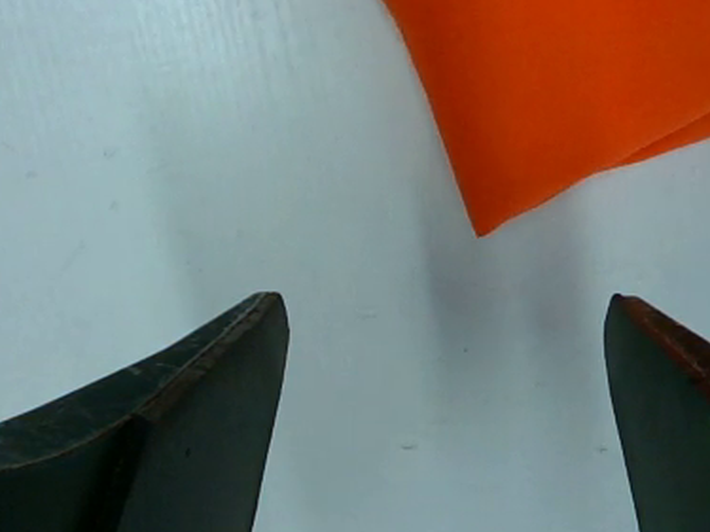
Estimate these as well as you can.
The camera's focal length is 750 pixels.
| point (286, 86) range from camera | 222 mm |
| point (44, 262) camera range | 251 mm |
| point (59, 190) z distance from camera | 242 mm |
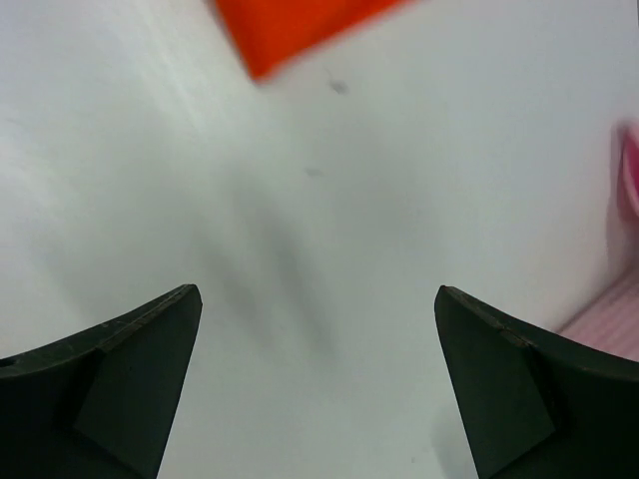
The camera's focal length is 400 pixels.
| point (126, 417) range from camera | 94 mm |
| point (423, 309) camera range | 349 mm |
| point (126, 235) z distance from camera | 245 mm |
